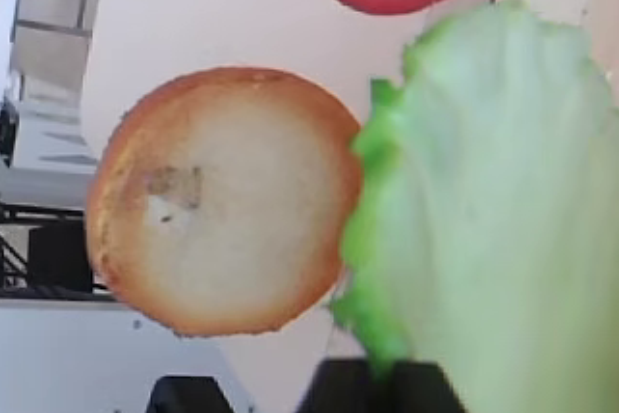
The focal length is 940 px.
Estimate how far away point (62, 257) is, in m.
2.17
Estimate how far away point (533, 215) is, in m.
0.17
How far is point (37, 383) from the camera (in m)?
0.91
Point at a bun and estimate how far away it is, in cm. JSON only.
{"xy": [224, 193], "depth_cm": 30.1}
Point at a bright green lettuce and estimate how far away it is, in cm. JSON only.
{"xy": [498, 240], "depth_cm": 16.1}
